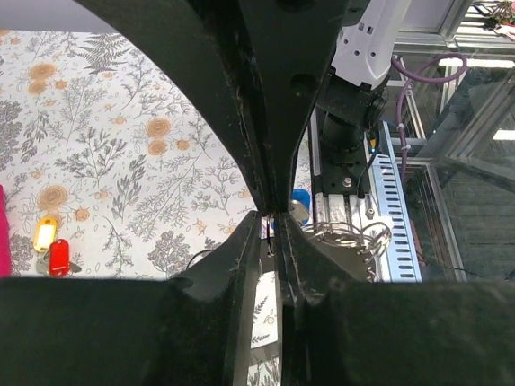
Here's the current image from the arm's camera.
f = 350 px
Input: how far in front of the tool tip is the yellow tag at [47, 229], along the approach
(Unit: mm) Roughly is fine. Number only.
Output: 155
Input: Does the yellow tag at [47, 229] sit on the left-hand side of the gripper in this picture?
Output: yes
Input: In order to align with the pink cloth at [0, 247], should the arm translate left or right?
Output: left
Input: Is the target, the red tag at [60, 247], left or right of where the fingers are?
Output: left
Input: How far past the fingertips, in the pointing direction, is the red tag at [60, 247] in mm? Roughly is fine. Number only.
Output: 129
Input: Report the distance the pink cloth at [0, 247] lies ahead of the fingertips along the gripper's heading. (Unit: mm) Roughly is fine. Number only.
Output: 126
